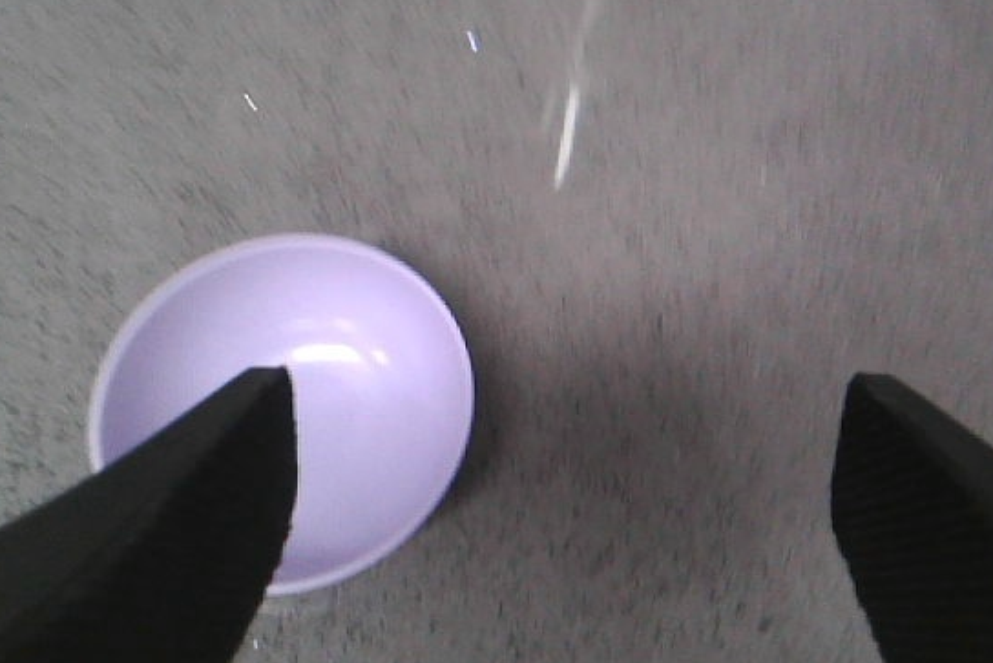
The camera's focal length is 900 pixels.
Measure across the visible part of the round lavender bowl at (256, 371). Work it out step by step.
Real span ≈ 13.7 cm
Edges: (150, 296), (439, 501)
Apparent span = √((439 - 150)² + (501 - 296)²) = 354 px
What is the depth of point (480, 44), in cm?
53.9
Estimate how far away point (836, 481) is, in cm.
11.9
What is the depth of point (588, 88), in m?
0.537
